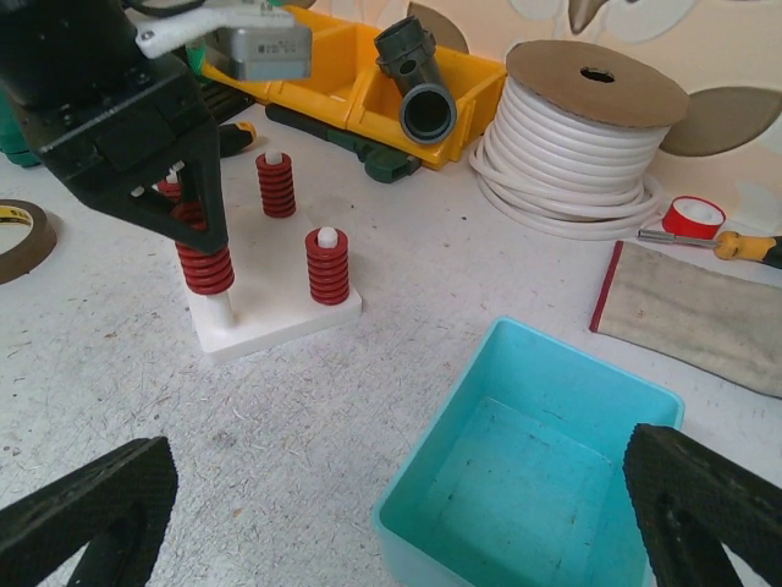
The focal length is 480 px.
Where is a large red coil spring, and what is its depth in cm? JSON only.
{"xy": [275, 177], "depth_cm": 39.7}
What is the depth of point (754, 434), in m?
0.32
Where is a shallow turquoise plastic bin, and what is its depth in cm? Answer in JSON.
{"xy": [508, 495], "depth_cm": 27.4}
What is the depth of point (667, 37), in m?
0.47
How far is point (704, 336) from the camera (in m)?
0.35
